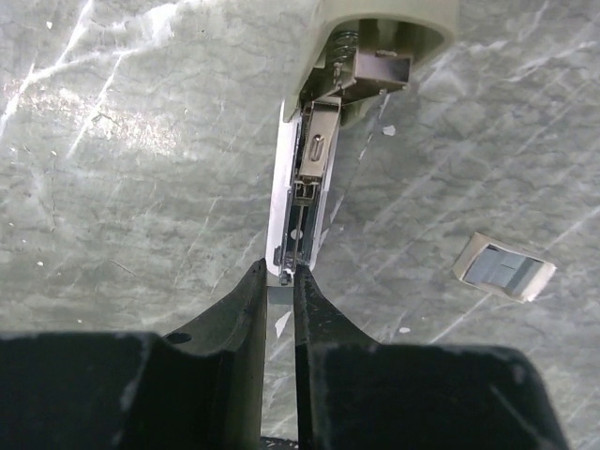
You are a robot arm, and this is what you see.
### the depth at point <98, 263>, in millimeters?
about 212 mm

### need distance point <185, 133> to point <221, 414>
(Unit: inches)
about 6.0 in

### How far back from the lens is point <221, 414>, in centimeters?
about 6.2 cm

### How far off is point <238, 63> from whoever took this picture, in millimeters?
about 172 mm

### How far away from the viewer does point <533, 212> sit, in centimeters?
about 22.7 cm

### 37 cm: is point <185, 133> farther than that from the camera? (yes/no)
no

